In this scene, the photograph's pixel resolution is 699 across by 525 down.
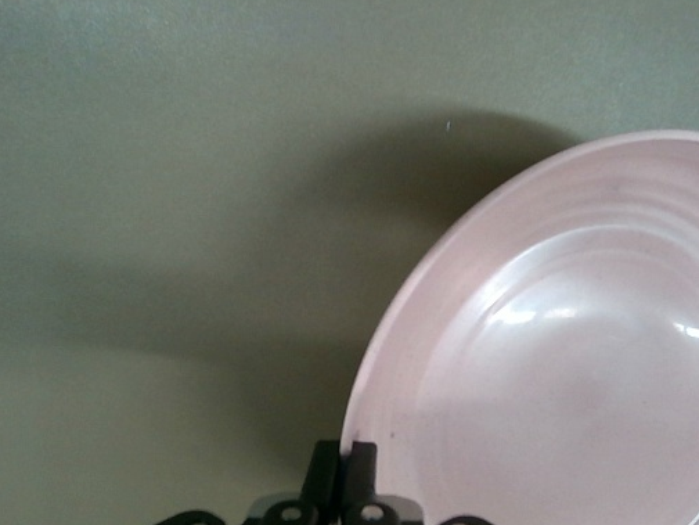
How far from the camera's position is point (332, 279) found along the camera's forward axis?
23.5cm

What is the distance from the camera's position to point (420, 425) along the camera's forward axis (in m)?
0.176

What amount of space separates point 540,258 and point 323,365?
0.379 ft

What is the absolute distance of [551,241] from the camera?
0.170m

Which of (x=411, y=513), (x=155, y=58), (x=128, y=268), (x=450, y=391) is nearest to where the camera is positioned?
(x=411, y=513)

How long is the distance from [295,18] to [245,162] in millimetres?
57

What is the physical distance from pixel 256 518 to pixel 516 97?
0.180 m

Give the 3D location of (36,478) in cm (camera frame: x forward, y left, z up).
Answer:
(26.0, 15.1, -10.4)

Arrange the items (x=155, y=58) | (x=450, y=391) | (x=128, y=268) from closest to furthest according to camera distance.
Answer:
(x=450, y=391) → (x=155, y=58) → (x=128, y=268)

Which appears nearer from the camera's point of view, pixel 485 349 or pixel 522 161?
pixel 485 349

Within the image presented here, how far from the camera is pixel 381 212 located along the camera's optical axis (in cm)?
22.7

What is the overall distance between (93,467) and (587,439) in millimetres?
226

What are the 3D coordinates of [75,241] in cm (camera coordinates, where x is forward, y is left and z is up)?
(22.6, 11.2, 0.8)

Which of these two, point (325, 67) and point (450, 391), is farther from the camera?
point (325, 67)

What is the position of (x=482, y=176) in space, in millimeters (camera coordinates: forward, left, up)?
(224, -56, 36)

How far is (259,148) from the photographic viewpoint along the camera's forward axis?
8.57 inches

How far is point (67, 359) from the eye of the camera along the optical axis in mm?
242

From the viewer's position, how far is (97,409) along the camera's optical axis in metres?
0.250

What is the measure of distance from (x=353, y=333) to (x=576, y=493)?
0.113m

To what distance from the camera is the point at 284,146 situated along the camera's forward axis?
0.218 meters

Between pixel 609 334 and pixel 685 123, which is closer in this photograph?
pixel 609 334

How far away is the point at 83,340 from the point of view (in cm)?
23.9

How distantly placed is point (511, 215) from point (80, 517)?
0.255 m
